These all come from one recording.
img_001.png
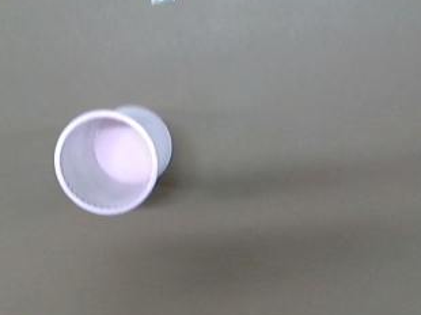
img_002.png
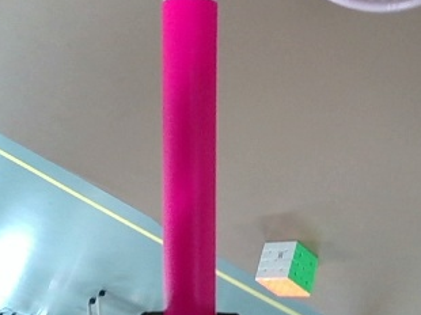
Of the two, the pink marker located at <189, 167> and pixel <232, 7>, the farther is pixel <232, 7>.
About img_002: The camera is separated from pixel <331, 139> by 52.1 centimeters.
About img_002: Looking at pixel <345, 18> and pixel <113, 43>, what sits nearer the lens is pixel <345, 18>.
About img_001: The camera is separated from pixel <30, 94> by 53.2 centimeters.
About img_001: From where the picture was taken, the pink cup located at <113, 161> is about 52.2 centimeters away.
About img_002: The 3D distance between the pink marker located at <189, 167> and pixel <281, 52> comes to 31.9 centimeters.
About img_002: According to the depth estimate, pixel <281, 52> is 43.8 centimeters from the camera.
